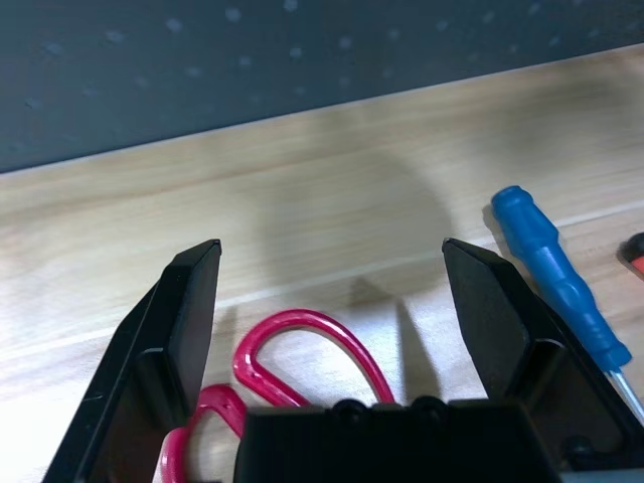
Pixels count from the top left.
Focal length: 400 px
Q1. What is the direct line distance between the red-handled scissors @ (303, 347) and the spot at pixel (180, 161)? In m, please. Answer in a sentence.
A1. I get 0.117 m.

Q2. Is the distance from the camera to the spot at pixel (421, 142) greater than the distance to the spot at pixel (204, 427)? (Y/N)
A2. Y

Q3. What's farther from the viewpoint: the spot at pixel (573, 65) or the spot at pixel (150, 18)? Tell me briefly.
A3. the spot at pixel (573, 65)

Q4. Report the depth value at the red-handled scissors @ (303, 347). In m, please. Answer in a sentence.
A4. I'd estimate 0.173 m.

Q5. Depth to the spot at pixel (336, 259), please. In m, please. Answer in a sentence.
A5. The spot at pixel (336, 259) sits about 0.189 m away.

